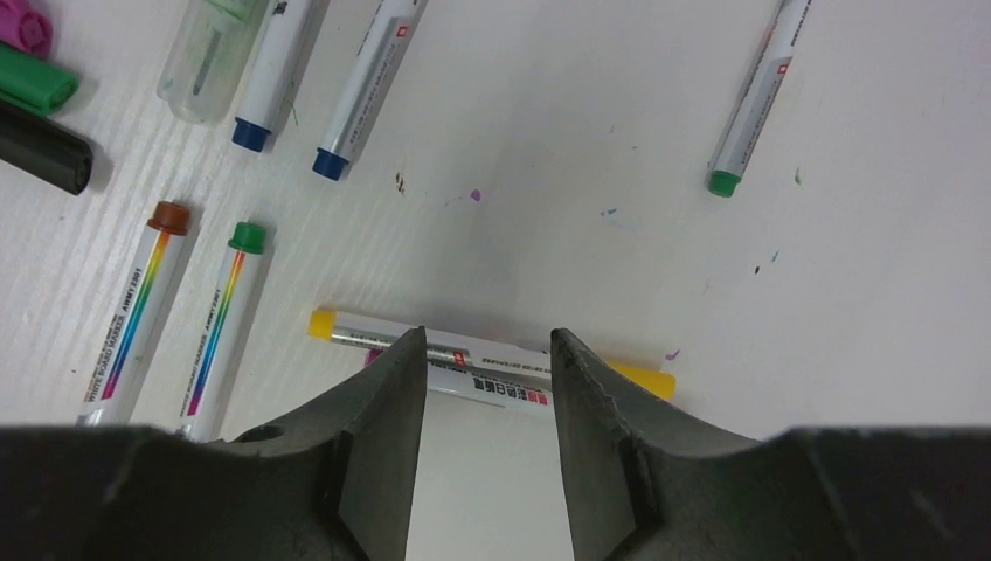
With a tolerance of 2 cm, is the gripper pointed at the yellow cap at (325, 316)? True or false?
false
Give the horizontal offset in the image from the fingertips to the magenta-capped pen at (26, 26). (in cm)
left by 11.9 cm
How far does the hand have to reach forward to get level with the yellow cap at (325, 316), in cm?
about 1.4 cm
How much distance separates the camera from the magenta-capped pen at (26, 26), in cm?
about 13.0 cm
